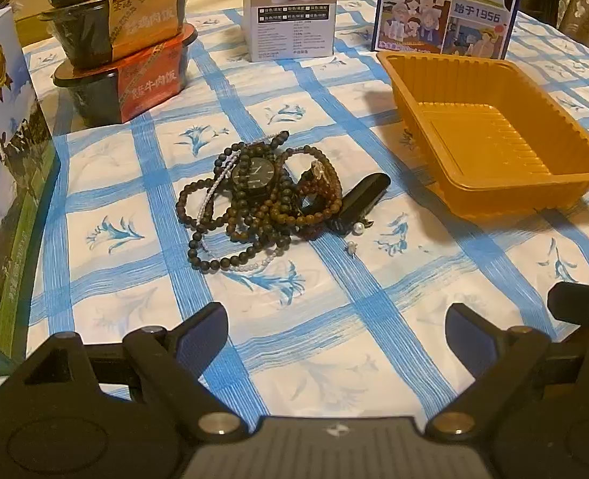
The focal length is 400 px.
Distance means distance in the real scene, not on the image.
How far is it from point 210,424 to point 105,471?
0.02 metres

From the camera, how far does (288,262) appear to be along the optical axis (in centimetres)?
32.0

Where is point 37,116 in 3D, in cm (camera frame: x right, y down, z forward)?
(-27.9, -12.3, 34.8)

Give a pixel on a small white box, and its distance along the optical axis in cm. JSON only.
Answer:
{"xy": [292, 0], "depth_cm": 50.9}

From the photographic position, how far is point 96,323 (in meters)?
0.28

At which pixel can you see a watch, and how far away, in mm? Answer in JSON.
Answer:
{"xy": [253, 171], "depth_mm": 361}

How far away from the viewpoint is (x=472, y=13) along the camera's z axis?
0.50 meters

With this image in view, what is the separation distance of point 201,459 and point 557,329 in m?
0.31

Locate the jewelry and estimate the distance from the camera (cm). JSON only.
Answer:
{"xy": [262, 198], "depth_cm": 34.9}

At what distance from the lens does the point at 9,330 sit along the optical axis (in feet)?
0.79

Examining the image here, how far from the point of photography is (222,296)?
0.30m

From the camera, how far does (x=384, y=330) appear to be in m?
0.28

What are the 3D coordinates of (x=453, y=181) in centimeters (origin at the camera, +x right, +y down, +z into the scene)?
(12.3, -4.5, 29.0)

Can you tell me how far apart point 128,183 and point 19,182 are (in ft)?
0.39

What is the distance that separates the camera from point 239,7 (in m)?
0.79

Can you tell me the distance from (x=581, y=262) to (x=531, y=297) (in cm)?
8.4

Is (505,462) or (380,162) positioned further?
(380,162)

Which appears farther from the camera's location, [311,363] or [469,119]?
[469,119]

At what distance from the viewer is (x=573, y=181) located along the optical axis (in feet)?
0.98

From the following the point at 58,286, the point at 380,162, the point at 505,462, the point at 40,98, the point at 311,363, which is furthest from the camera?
the point at 40,98
